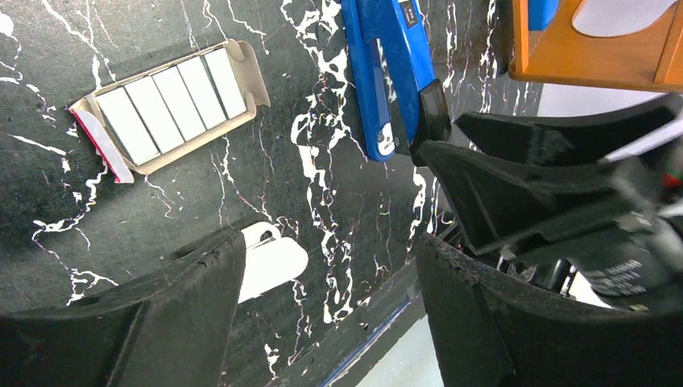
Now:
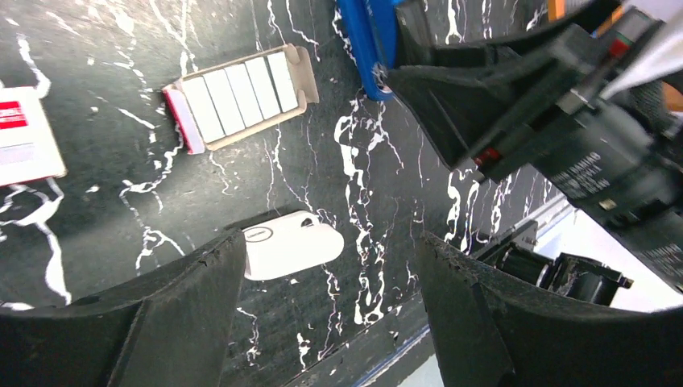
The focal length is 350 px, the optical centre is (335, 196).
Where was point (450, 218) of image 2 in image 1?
[416, 205]
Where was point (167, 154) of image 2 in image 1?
[88, 183]
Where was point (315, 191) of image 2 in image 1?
[273, 199]
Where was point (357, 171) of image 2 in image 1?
[318, 171]
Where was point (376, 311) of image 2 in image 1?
[345, 307]
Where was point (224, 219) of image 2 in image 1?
[170, 245]
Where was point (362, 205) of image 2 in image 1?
[325, 206]
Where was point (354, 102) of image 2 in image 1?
[311, 98]
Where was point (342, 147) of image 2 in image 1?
[301, 148]
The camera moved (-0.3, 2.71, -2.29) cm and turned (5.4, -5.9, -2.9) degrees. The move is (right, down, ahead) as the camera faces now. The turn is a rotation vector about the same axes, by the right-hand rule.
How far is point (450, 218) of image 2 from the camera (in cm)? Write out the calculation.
Match in image 1: (416, 205)
Lens distortion: small
Without the rotation = (416, 205) rotated by (-5.4, 5.9, 2.9) degrees = (454, 244)
Parallax in y = 244 - 218 = 26 px
Pixels from centre = 244 - 196 = 48 px
Depth = (focal length * move down - pixels from centre * move ahead) / parallax = (350 * 2.71 - 48 * (-2.29)) / 26 = (948.5 - (-109.92)) / 26 = 1058.42 / 26 = 40.7 cm
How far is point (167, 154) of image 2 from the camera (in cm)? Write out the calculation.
Match in image 1: (88, 183)
Lens distortion: small
Without the rotation = (88, 183) rotated by (-5.4, 5.9, 2.9) degrees = (139, 205)
Parallax in y = 205 - 154 = 51 px
Pixels from centre = 205 - 196 = 9 px
Depth = (focal length * move down - pixels from centre * move ahead) / parallax = (350 * 2.71 - 9 * (-2.29)) / 51 = (948.5 - (-20.61)) / 51 = 969.11 / 51 = 19.0 cm
